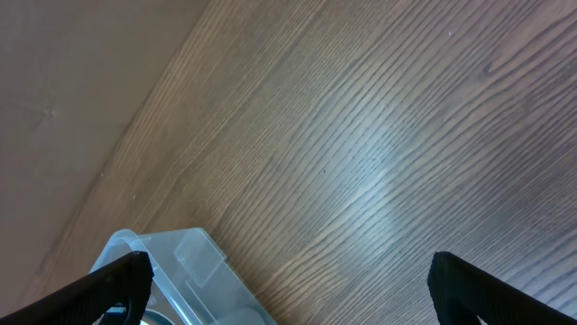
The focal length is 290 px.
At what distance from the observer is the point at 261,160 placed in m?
0.420

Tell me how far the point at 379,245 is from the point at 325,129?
15.8 cm

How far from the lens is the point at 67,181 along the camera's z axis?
21.16 inches

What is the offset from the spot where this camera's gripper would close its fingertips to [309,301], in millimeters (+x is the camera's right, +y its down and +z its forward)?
(32, 151, 294)

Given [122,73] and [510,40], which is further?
[122,73]

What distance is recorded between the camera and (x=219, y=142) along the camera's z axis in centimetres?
45.1

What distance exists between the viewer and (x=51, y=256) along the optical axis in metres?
0.631

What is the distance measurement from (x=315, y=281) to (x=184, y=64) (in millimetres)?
391

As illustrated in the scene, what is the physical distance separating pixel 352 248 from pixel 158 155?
0.354m

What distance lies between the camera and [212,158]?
0.456m

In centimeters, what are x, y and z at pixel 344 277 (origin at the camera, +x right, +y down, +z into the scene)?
(7.5, 14.7, 36.9)

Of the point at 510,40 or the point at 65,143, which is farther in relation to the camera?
the point at 65,143

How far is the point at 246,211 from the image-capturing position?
42.9cm

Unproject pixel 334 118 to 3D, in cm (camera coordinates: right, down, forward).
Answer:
(6.2, -5.5, 37.7)

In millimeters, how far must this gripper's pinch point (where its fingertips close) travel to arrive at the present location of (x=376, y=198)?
282

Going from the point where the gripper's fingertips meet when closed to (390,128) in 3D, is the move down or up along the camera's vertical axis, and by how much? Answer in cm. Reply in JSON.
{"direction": "up", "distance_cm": 7.4}

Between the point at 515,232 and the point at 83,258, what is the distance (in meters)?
0.717

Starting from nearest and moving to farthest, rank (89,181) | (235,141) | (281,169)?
(281,169), (235,141), (89,181)

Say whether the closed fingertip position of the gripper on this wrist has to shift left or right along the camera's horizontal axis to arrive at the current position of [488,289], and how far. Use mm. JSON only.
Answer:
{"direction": "right", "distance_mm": 47}

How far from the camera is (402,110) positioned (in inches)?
13.53

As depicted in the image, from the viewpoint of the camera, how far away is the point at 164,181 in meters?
0.497

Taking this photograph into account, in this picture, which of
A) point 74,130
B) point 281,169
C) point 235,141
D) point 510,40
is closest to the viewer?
point 510,40

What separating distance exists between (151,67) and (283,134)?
10.20 inches

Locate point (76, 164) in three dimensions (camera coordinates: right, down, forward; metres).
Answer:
(-0.379, 0.006, 0.524)

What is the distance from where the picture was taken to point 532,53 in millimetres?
294

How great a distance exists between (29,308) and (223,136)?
0.395 meters

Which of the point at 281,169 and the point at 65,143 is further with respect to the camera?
the point at 65,143
